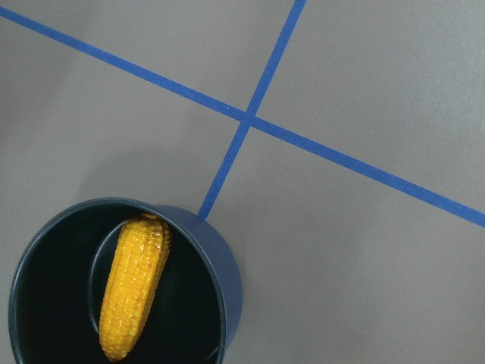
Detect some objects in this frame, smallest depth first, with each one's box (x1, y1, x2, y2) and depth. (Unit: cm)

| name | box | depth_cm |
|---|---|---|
| dark blue pot | [9, 198, 242, 364] | 31.1 |
| yellow corn cob | [99, 214, 172, 362] | 31.1 |

